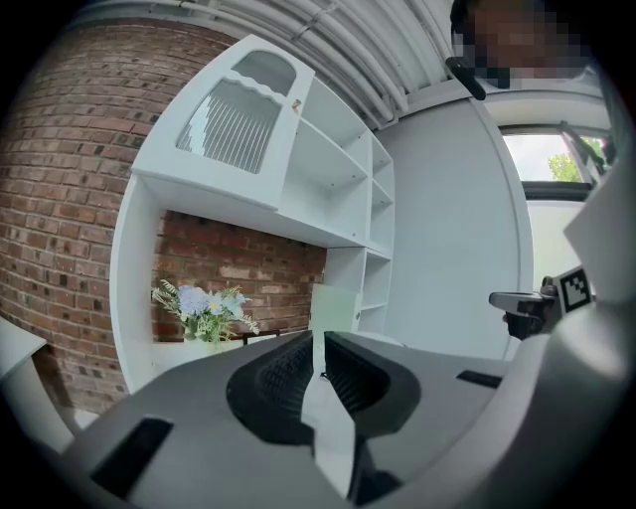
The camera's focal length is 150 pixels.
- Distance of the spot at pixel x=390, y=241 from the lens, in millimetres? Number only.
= 805
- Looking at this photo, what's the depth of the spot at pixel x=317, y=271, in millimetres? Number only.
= 853
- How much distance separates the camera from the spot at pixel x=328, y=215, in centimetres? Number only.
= 77.5
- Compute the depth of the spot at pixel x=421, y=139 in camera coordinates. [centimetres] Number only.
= 99.6
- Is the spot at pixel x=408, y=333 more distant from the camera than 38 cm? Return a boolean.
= true
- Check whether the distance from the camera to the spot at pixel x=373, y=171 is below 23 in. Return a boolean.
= false
